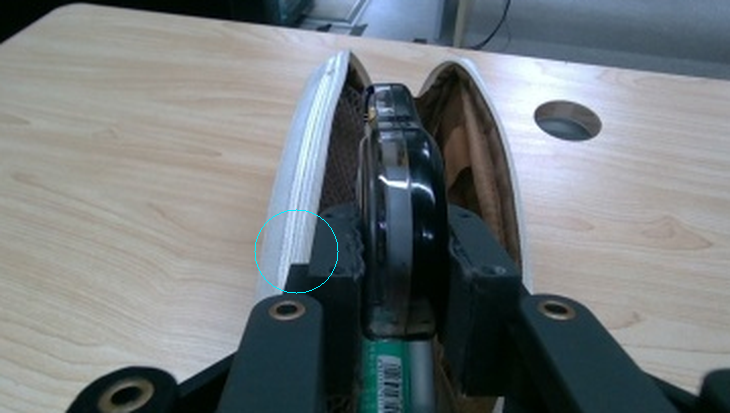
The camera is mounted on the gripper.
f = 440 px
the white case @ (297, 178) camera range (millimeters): 159
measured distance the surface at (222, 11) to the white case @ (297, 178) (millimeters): 1301
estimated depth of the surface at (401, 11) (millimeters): 1835
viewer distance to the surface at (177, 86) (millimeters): 389
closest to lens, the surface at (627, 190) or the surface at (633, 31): surface at (627, 190)
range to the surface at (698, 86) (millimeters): 368
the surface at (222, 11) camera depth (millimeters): 1272
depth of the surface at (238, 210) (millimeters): 293
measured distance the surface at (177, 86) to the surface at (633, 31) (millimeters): 1832
